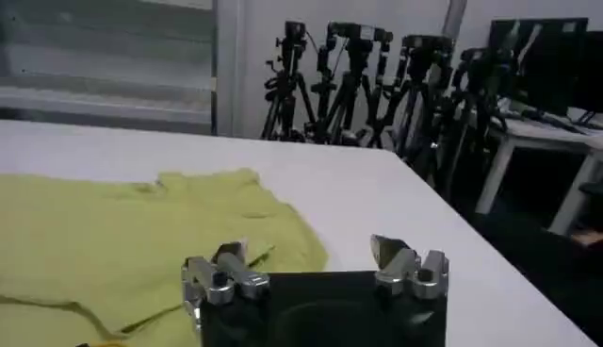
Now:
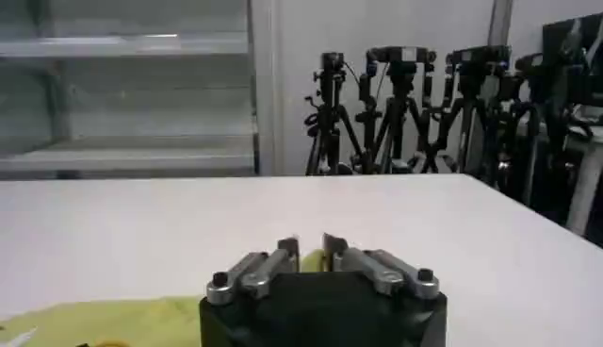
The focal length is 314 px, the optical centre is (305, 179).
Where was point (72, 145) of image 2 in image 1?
[13, 81]
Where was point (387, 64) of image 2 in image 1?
[347, 39]
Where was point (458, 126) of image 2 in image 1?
[403, 106]
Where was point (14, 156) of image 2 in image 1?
out of view
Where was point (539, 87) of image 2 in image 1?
[475, 79]
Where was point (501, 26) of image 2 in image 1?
[456, 17]
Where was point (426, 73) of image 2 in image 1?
[382, 52]
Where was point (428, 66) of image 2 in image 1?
[384, 46]
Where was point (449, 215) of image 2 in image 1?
[367, 182]
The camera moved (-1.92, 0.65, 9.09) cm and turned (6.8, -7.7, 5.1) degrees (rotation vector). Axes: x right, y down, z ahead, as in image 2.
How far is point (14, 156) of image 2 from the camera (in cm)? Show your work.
Same point in image 1: out of view, so can't triangulate
Depth: about 110.9 cm
